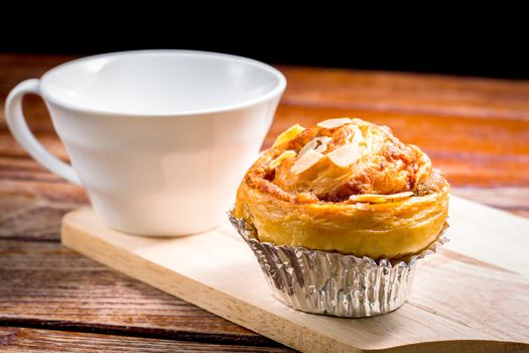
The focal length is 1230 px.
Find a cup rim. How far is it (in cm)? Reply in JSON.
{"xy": [169, 114], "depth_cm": 48.4}
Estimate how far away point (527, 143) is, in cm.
67.1
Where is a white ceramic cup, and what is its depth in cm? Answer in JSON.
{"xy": [154, 133], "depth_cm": 49.0}
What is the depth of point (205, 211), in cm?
51.7
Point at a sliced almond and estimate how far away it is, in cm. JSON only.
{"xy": [380, 197], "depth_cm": 43.5}
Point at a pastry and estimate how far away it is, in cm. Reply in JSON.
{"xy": [342, 217], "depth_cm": 43.0}
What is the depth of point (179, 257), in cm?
49.7
